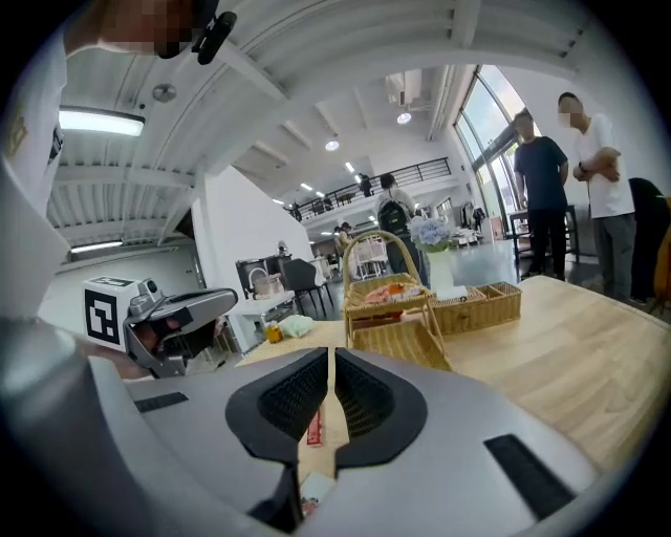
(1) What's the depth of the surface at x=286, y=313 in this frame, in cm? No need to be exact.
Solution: 156 centimetres
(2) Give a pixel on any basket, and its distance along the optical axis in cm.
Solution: x=393, y=304, 25 centimetres
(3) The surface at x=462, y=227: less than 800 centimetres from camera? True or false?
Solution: true
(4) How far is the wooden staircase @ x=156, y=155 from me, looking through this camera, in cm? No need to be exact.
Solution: not in this picture
